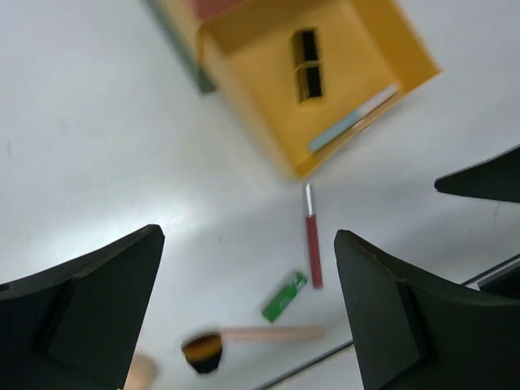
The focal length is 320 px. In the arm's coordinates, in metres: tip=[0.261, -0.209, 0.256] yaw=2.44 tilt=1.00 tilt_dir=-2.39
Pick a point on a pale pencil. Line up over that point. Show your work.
Pale pencil: at (351, 122)
Going straight down, the gripper lands at: (222, 233)
Error right in the image ≈ 0.133 m
Error up in the image ≈ 0.119 m
Image right, in the arm's axes = (cos(yaw), sin(yaw)) = (cos(2.44), sin(2.44)) = (-0.764, 0.645)
Image up, in the arm's axes = (-sin(yaw), cos(yaw)) = (-0.645, -0.764)
Move = error right × image right + error up × image up = 0.133 × (-0.764, 0.645) + 0.119 × (-0.645, -0.764) = (-0.178, -0.005) m
Target = tip + move = (0.261, -0.209) + (-0.178, -0.005) = (0.083, -0.214) m
Length of the move = √((-0.178)² + (-0.005)²) = 0.178 m
Lined up to begin with (within 0.02 m)? 0.178 ≥ 0.02, so no
